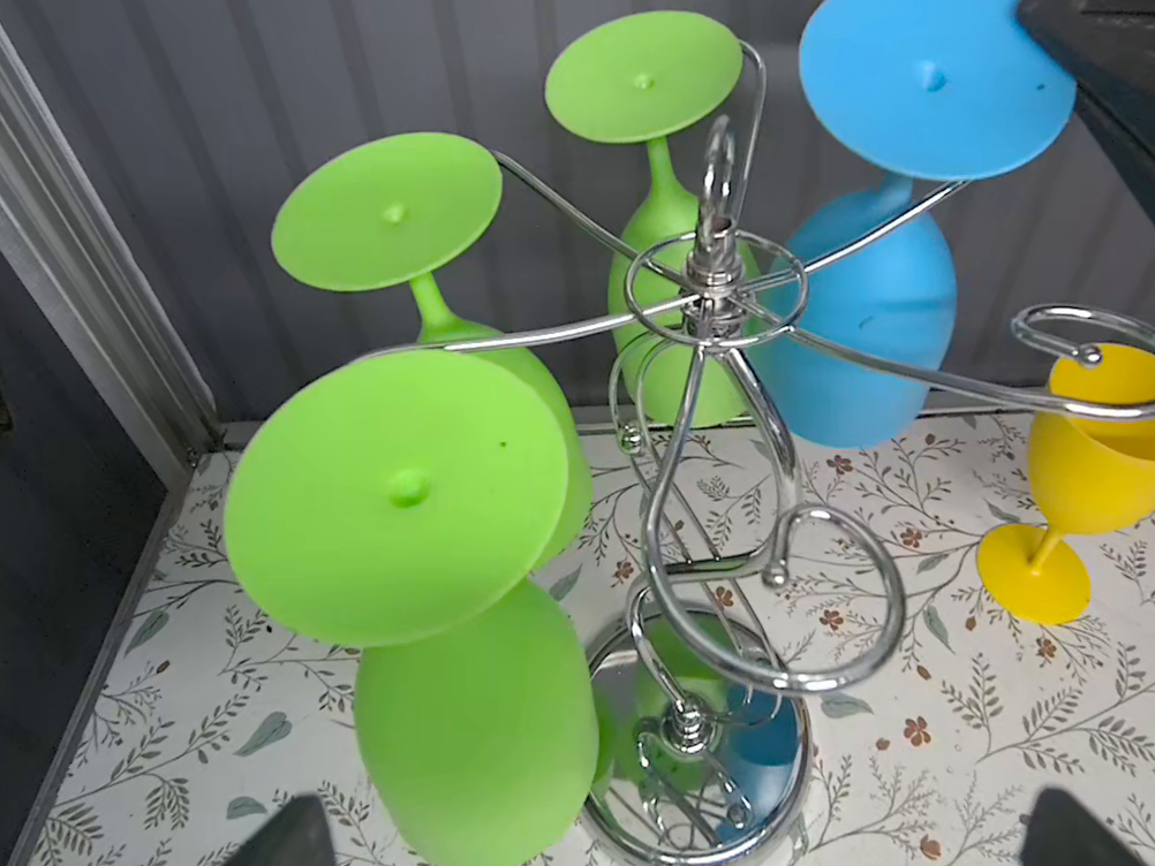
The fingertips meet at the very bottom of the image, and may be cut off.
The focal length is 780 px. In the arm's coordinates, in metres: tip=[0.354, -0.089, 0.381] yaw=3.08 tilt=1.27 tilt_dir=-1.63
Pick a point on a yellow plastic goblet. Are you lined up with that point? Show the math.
Yellow plastic goblet: pixel (1108, 472)
Going straight down, the gripper lands: below the picture
Error right in the picture ≈ 0.234 m
Error up in the picture ≈ 0.235 m
Picture right, in the arm's axes = (cos(yaw), sin(yaw)) = (cos(3.08), sin(3.08)) = (-0.998, 0.062)
Picture up, in the arm's axes = (-sin(yaw), cos(yaw)) = (-0.062, -0.998)
Move = error right · picture right + error up · picture up = 0.234 · (-0.998, 0.062) + 0.235 · (-0.062, -0.998) = (-0.248, -0.220) m
Target = tip + move = (0.354, -0.089) + (-0.248, -0.220) = (0.106, -0.309) m
Length of the move = √((-0.248)² + (-0.220)²) = 0.332 m
Lined up (within 0.02 m)? 0.332 ≥ 0.02, so no
